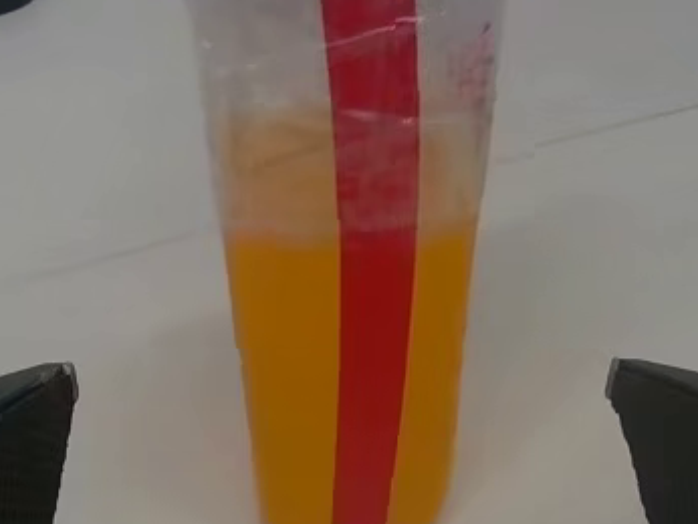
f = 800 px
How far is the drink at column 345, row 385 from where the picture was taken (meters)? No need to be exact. 0.14 meters
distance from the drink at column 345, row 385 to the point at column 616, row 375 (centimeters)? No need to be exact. 5 centimeters
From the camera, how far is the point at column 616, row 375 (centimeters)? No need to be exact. 11 centimeters
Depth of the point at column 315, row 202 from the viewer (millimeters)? 124 millimeters
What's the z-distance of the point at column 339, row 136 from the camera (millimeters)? 120 millimeters
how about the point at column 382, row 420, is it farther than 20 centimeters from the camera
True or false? false
